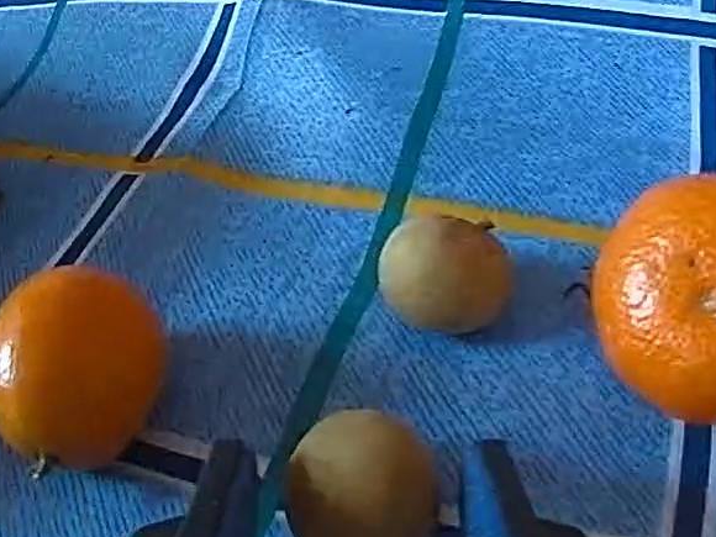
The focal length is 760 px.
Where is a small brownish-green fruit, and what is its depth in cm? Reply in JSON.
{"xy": [359, 473], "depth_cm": 11.3}
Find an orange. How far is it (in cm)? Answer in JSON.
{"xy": [710, 283], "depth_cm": 11.7}
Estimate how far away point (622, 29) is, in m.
0.204
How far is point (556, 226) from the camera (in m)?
0.174
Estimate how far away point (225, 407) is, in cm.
15.2
